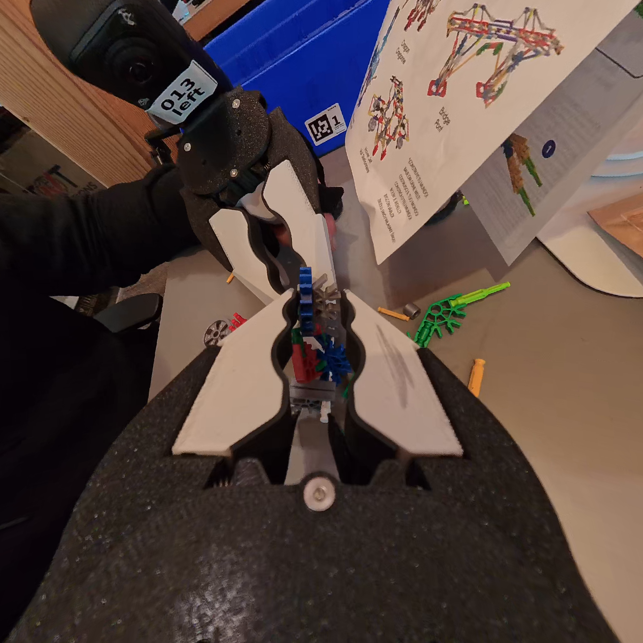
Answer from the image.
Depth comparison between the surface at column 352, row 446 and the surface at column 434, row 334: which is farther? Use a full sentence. Measured from the camera, the farther of the surface at column 352, row 446 and the surface at column 434, row 334 is the surface at column 434, row 334.
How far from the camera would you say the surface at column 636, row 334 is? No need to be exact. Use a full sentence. The surface at column 636, row 334 sits 15 centimetres from the camera.
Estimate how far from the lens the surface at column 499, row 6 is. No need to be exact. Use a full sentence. The surface at column 499, row 6 sits 9 centimetres from the camera.
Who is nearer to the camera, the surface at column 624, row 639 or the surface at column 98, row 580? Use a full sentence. Weighing the surface at column 624, row 639 against the surface at column 98, row 580 for camera distance, the nearer is the surface at column 98, row 580.
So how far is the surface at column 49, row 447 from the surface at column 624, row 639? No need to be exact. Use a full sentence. The real-world distance between the surface at column 49, row 447 and the surface at column 624, row 639 is approximately 40 centimetres.
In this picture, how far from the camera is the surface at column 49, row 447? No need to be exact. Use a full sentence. The photo places the surface at column 49, row 447 at a depth of 25 centimetres.
